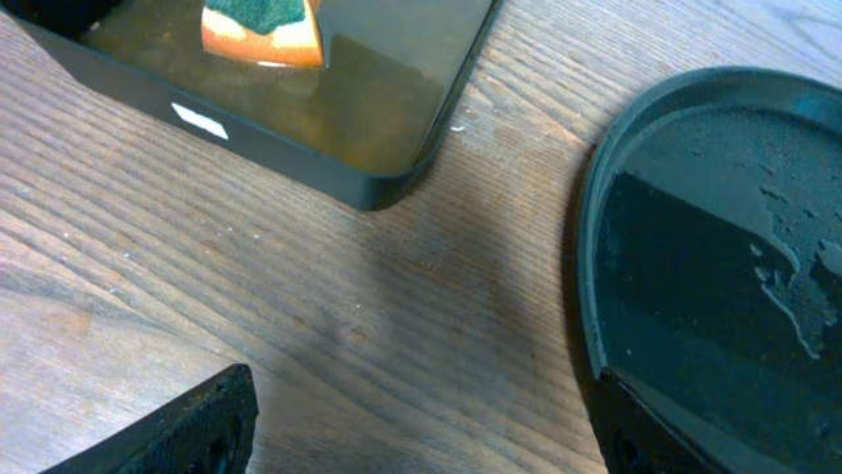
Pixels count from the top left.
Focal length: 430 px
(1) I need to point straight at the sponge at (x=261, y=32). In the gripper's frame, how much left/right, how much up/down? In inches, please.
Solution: Left by 3.1 in; up by 2.8 in
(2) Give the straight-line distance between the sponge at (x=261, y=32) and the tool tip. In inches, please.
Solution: Around 7.4 in
